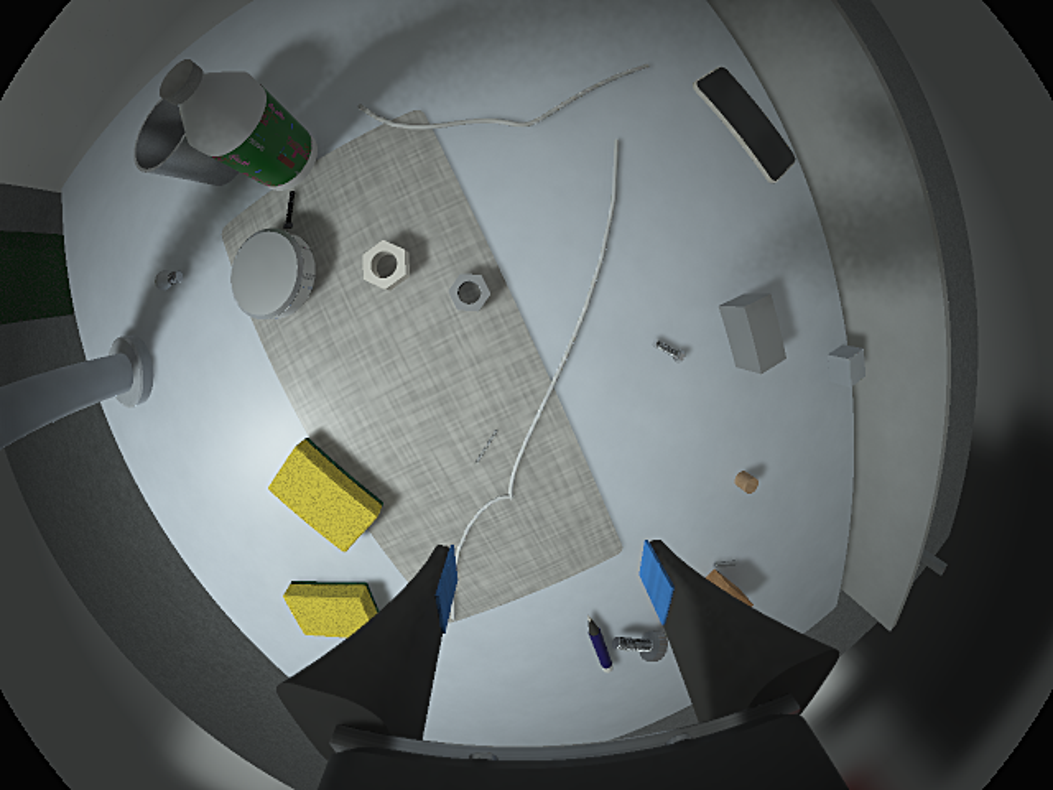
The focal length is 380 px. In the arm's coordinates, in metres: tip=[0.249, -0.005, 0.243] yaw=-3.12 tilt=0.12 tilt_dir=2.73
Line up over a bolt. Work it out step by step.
Bolt: pixel (670, 351)
Spot straight below the gripper: (505, 403)
Error right in the picture: about 0.166 m
Error up in the picture: about 0.050 m
Picture right, in the arm's axes = (cos(yaw), sin(yaw)) = (cos(-3.12), sin(-3.12)) = (-1.000, -0.022)
Picture up, in the arm's axes = (-sin(yaw), cos(yaw)) = (0.022, -1.000)
Move = error right * picture right + error up * picture up = 0.166 * (-1.000, -0.022) + 0.050 * (0.022, -1.000) = (-0.165, -0.054) m
Target = tip + move = (0.249, -0.005) + (-0.165, -0.054) = (0.084, -0.059) m
Distance to move = sqrt((-0.165)^2 + (-0.054)^2) = 0.174 m
Lined up before the move (within 0.02 m)? 0.174 >= 0.02, so no
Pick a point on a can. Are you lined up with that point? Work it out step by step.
Can: pixel (272, 274)
Spot straight below the gripper: (505, 403)
Error right in the picture: about -0.210 m
Error up in the picture: about 0.135 m
Picture right, in the arm's axes = (cos(yaw), sin(yaw)) = (cos(-3.12), sin(-3.12)) = (-1.000, -0.022)
Picture up, in the arm's axes = (-sin(yaw), cos(yaw)) = (0.022, -1.000)
Move = error right * picture right + error up * picture up = -0.210 * (-1.000, -0.022) + 0.135 * (0.022, -1.000) = (0.213, -0.130) m
Target = tip + move = (0.249, -0.005) + (0.213, -0.130) = (0.462, -0.135) m
Distance to move = sqrt(0.213^2 + (-0.130)^2) = 0.250 m
Lined up (within 0.02 m)? 0.250 >= 0.02, so no
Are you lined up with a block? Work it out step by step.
Block: pixel (754, 331)
Spot straight below the gripper: (505, 403)
Error right in the picture: about 0.247 m
Error up in the picture: about 0.076 m
Picture right, in the arm's axes = (cos(yaw), sin(yaw)) = (cos(-3.12), sin(-3.12)) = (-1.000, -0.022)
Picture up, in the arm's axes = (-sin(yaw), cos(yaw)) = (0.022, -1.000)
Move = error right * picture right + error up * picture up = 0.247 * (-1.000, -0.022) + 0.076 * (0.022, -1.000) = (-0.245, -0.081) m
Target = tip + move = (0.249, -0.005) + (-0.245, -0.081) = (0.004, -0.086) m
Distance to move = sqrt((-0.245)^2 + (-0.081)^2) = 0.258 m
Lined up (within 0.02 m)? 0.258 >= 0.02, so no
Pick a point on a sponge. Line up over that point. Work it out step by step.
Sponge: pixel (324, 496)
Spot straight below the gripper: (505, 403)
Error right in the picture: about -0.185 m
Error up in the picture: about -0.081 m
Picture right, in the arm's axes = (cos(yaw), sin(yaw)) = (cos(-3.12), sin(-3.12)) = (-1.000, -0.022)
Picture up, in the arm's axes = (-sin(yaw), cos(yaw)) = (0.022, -1.000)
Move = error right * picture right + error up * picture up = -0.185 * (-1.000, -0.022) + (-0.081) * (0.022, -1.000) = (0.183, 0.085) m
Target = tip + move = (0.249, -0.005) + (0.183, 0.085) = (0.432, 0.080) m
Distance to move = sqrt(0.183^2 + 0.085^2) = 0.202 m
Lined up before the move (within 0.02 m)? 0.202 >= 0.02, so no
